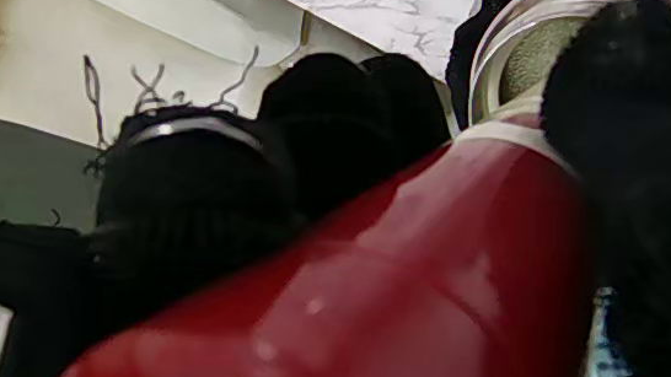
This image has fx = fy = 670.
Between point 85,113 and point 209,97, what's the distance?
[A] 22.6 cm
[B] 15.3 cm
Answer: [B] 15.3 cm
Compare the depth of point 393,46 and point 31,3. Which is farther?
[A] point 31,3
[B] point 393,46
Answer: [B] point 393,46
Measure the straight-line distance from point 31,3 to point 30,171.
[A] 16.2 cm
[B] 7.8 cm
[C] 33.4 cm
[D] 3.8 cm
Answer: [A] 16.2 cm
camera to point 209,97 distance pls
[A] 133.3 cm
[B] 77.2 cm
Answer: [B] 77.2 cm
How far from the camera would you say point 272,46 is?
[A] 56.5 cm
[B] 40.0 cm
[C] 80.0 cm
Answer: [C] 80.0 cm
